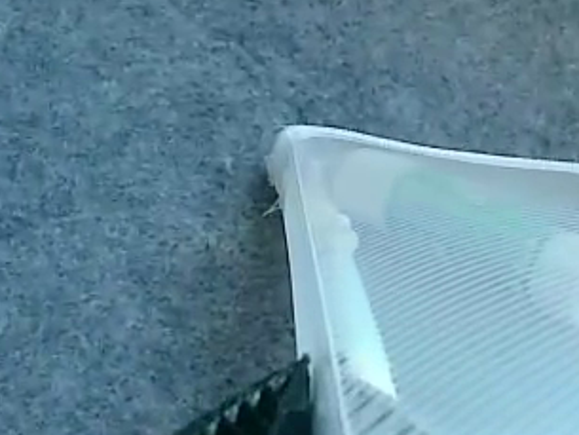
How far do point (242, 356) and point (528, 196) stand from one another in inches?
4.09

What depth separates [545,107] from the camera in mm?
300

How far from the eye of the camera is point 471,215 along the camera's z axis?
258mm

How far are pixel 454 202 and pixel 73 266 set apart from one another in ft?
0.392

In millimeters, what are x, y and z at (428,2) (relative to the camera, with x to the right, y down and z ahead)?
(50, -77, 310)

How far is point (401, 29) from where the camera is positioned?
305 mm

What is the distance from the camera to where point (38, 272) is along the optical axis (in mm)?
268

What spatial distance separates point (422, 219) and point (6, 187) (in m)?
0.130

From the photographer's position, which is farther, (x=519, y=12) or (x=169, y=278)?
(x=519, y=12)

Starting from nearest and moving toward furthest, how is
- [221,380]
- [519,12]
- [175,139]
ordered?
1. [221,380]
2. [175,139]
3. [519,12]

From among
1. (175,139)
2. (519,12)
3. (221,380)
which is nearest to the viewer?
(221,380)

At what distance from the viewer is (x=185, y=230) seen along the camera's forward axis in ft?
0.906

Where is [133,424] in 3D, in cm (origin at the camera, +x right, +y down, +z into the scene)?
(-4.6, 6.2, 25.6)

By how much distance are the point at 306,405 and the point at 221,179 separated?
0.159 m

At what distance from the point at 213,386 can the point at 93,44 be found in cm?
12.1

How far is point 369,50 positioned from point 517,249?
95 millimetres

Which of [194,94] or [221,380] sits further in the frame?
[194,94]

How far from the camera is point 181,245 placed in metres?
0.274

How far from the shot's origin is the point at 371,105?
29.5 centimetres

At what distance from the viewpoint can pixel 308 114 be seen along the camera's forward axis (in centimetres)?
29.2

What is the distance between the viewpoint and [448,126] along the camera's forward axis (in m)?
0.294

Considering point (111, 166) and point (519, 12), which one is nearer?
point (111, 166)

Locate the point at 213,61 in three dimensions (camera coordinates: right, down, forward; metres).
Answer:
(-0.026, -0.053, 0.297)
